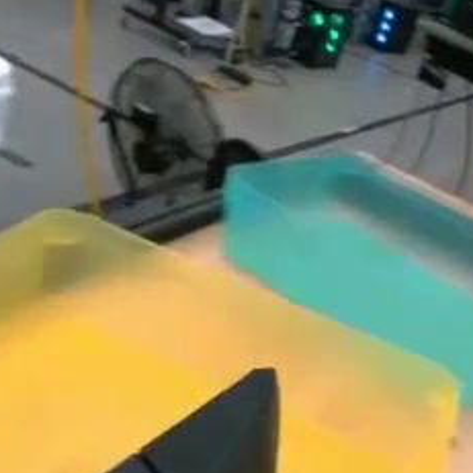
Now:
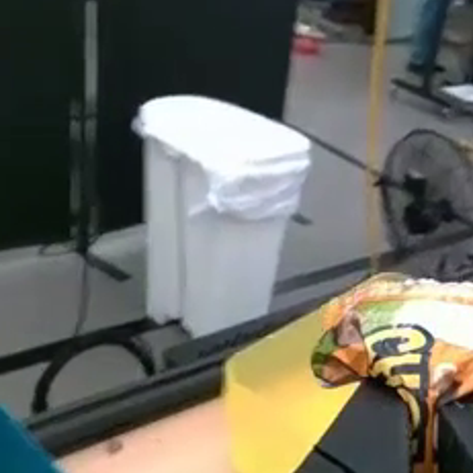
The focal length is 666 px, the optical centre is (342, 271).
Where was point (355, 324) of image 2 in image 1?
moved
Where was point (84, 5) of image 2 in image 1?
out of view
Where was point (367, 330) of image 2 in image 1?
moved
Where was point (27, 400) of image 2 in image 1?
out of view
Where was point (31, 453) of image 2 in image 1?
out of view
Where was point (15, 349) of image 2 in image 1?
out of view
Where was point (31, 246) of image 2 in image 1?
out of view
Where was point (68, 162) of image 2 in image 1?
out of view
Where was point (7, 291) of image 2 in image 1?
out of view
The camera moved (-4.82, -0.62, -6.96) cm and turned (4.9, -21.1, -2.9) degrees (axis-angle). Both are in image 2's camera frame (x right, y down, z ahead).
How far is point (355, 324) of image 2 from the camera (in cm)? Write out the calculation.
Same point in image 1: it moved, so can't triangulate
Depth ~ 11.3 cm
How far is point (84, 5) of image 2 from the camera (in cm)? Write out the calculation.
Same point in image 1: out of view, so can't triangulate
Depth ~ 189.7 cm
